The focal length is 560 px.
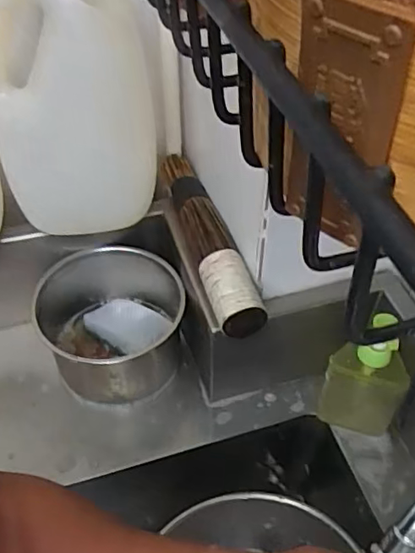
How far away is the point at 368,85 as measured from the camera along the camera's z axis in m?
0.117

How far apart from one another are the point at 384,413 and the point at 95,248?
42.0 centimetres

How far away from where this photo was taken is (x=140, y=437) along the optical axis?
0.686 m

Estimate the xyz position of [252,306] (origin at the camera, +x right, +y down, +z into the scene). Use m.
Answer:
(0.046, 0.030, 0.568)

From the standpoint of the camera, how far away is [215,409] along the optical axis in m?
0.705

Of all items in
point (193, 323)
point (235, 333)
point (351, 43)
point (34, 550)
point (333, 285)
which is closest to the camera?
point (351, 43)

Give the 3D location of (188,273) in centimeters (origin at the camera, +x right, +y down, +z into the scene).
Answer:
(-2.2, -0.3, 67.3)

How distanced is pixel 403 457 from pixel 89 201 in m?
0.480

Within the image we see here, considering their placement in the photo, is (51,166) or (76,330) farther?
(76,330)

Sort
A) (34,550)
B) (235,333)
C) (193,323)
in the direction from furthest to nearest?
(193,323)
(235,333)
(34,550)

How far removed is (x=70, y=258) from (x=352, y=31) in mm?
650

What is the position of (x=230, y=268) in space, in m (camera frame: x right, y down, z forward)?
(0.025, -0.008, 0.602)

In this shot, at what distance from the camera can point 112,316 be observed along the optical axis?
0.755 meters

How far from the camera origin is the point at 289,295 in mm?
637

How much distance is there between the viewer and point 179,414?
0.709m

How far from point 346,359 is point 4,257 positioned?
0.434 m

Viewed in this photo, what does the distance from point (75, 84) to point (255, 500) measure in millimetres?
485

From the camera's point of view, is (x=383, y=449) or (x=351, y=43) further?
(x=383, y=449)

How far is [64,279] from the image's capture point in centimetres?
74.7

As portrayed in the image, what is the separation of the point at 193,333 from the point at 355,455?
0.953ft

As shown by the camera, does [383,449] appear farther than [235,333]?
Yes

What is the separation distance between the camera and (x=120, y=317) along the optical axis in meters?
0.754

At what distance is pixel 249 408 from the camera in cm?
70.2
